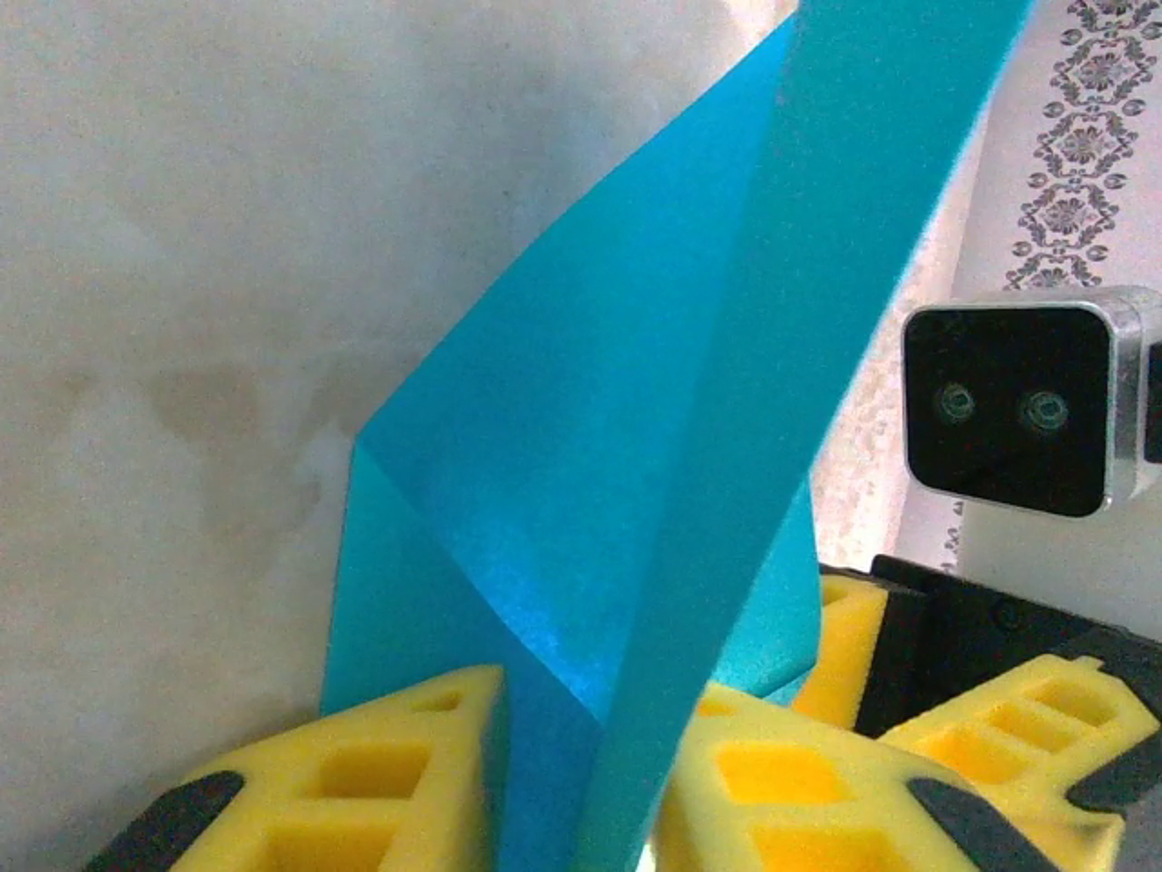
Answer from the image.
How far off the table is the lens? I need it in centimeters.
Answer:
5.9 centimeters
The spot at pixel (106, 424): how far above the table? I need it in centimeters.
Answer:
0.0 centimeters
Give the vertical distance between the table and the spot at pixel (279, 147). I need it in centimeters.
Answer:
0.0 centimeters
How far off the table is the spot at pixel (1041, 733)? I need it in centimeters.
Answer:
7.2 centimeters
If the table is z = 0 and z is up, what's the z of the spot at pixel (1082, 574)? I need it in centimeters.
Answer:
7.8 centimeters
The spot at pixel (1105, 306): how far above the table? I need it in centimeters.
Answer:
7.0 centimeters
